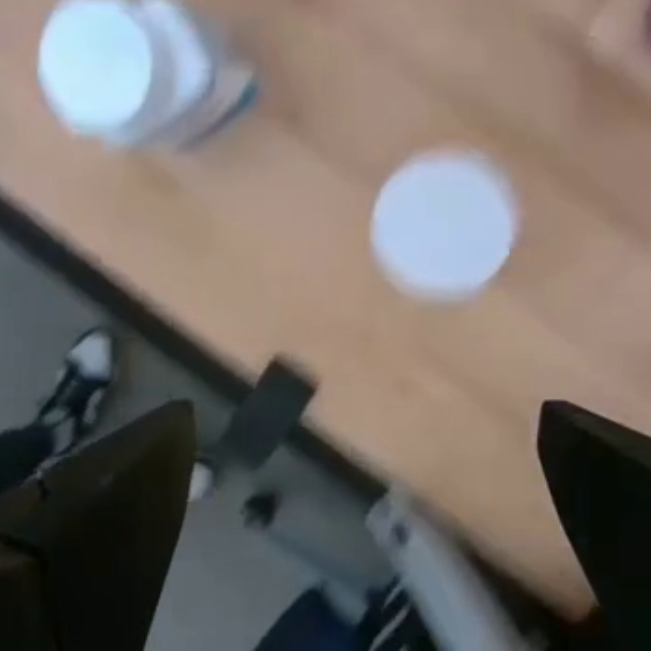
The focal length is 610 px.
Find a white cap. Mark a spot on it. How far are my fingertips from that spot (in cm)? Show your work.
Where the fingertips would meet: pixel (376, 426), depth ≈ 10.9 cm
White cap: pixel (446, 209), depth ≈ 18.3 cm
Forward = object depth - fingertip depth = 18.3 - 10.9 = 7.4 cm
Right of the fingertips ≈ 2.8 cm
Down from the fingertips ≈ -5.2 cm
Straight-line distance = sqrt(forward^2 + right^2 + down^2) = sqrt(7.4^2 + 2.8^2 + (-5.2)^2) = 9.5 cm
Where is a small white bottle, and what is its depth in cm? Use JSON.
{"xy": [144, 79], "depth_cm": 18.2}
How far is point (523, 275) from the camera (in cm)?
25.0
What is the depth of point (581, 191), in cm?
23.7
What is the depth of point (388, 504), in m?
0.28
